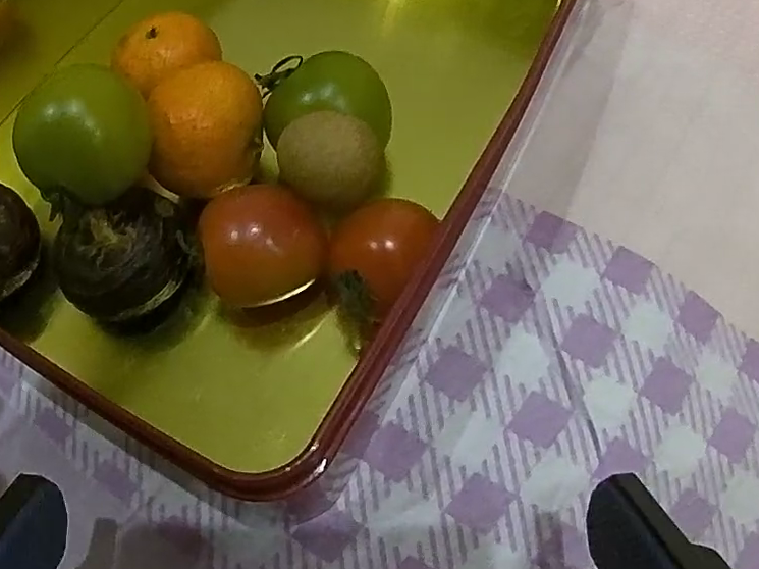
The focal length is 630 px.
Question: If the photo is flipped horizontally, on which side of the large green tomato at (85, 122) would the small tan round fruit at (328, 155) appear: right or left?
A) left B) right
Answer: A

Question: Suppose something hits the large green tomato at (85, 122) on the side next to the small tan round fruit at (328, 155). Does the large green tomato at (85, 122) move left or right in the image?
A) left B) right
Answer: A

